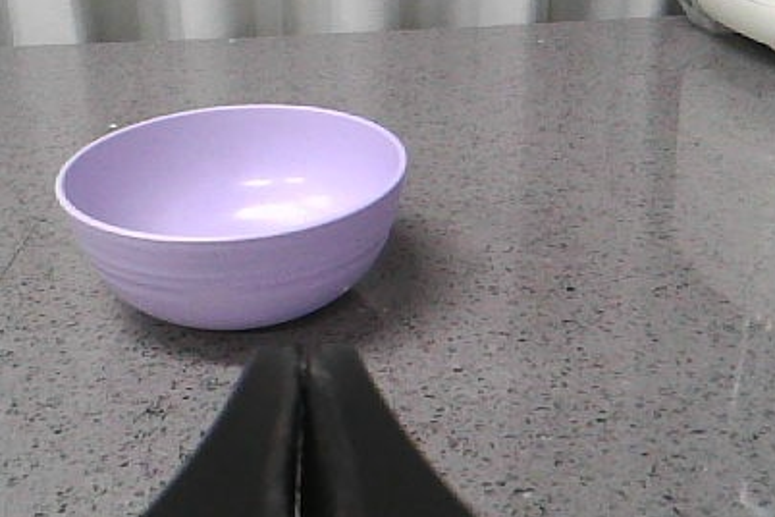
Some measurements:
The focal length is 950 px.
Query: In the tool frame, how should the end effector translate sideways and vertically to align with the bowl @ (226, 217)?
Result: 1.2 in left and 3.7 in down
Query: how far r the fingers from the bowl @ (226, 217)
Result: around 11.7 in
